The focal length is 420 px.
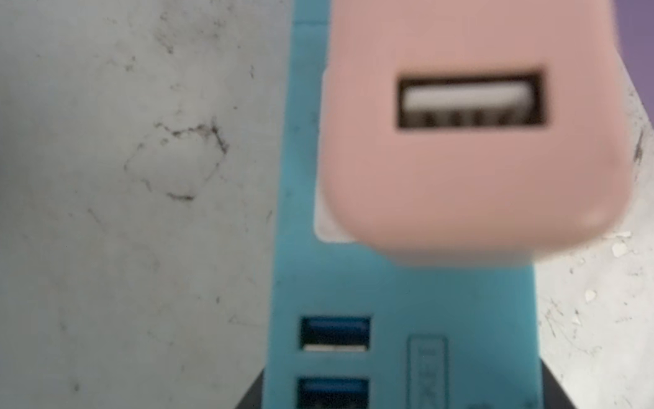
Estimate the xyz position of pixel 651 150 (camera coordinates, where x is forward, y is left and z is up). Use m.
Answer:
(0.129, -0.114, 0.017)

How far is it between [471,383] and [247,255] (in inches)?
2.83

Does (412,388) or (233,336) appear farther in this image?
(233,336)

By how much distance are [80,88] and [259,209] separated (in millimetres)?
55

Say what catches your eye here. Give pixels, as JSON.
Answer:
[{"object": "pink plug", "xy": [470, 48]}, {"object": "blue power strip", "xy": [400, 294]}]

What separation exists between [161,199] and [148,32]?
4.3 centimetres

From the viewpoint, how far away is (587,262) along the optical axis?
0.129m

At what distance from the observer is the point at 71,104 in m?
0.122

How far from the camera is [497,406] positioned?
7.1 centimetres

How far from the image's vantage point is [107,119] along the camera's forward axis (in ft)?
0.401

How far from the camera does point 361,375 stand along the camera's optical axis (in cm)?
7.4

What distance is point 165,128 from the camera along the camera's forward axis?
0.403ft

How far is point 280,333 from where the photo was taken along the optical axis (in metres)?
0.073

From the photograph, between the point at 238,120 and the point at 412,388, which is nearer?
the point at 412,388

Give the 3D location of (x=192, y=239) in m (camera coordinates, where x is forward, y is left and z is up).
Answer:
(0.124, 0.035, -0.008)

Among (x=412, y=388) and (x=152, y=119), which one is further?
(x=152, y=119)

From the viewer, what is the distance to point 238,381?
127 millimetres

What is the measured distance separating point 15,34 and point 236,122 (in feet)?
0.189
